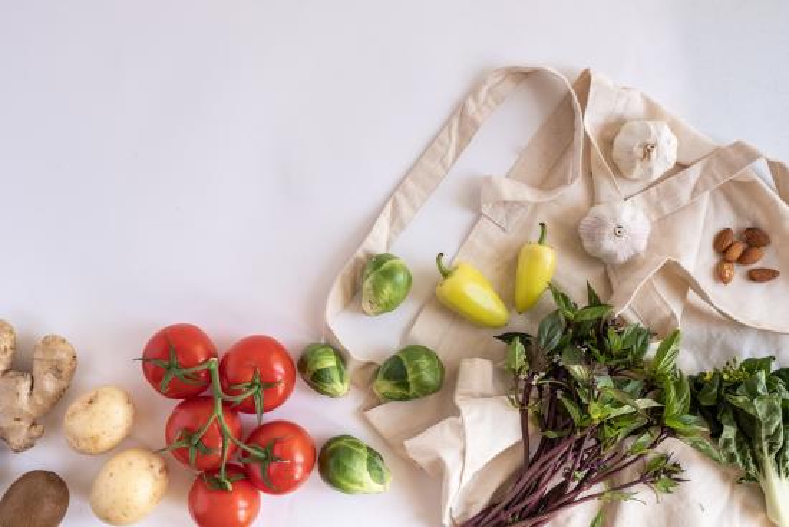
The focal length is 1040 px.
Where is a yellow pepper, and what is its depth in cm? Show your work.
Position in the image: (534, 272)
Opposite edges: (522, 312), (544, 224)
Size in the image = sqrt((544 - 522)^2 + (312 - 224)^2) = 91 px
Real size: about 6.8 cm
Distance from the camera = focal length * real size / size in the image = 1040 * 6.8 / 91 = 77.7 cm
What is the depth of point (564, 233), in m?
0.816
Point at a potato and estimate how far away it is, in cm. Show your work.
Position in the image: (99, 420)
Opposite edges: (69, 444), (129, 397)
Size in the image = sqrt((129 - 69)^2 + (444 - 397)^2) = 76 px
Real size: about 5.5 cm
Distance from the camera = focal length * real size / size in the image = 1040 * 5.5 / 76 = 75.3 cm
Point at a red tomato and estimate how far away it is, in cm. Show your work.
Position in the image: (178, 356)
Opposite edges: (167, 397), (188, 325)
Size in the image = sqrt((188 - 167)^2 + (397 - 325)^2) = 75 px
Real size: about 5.3 cm
Distance from the camera = focal length * real size / size in the image = 1040 * 5.3 / 75 = 73.5 cm
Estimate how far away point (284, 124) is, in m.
0.808
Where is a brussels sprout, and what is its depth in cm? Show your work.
Position in the image: (353, 467)
Opposite edges: (320, 450), (388, 484)
Size in the image = sqrt((388 - 320)^2 + (484 - 450)^2) = 76 px
Real size: about 5.5 cm
Distance from the camera = focal length * real size / size in the image = 1040 * 5.5 / 76 = 75.3 cm
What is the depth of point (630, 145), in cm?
79.9
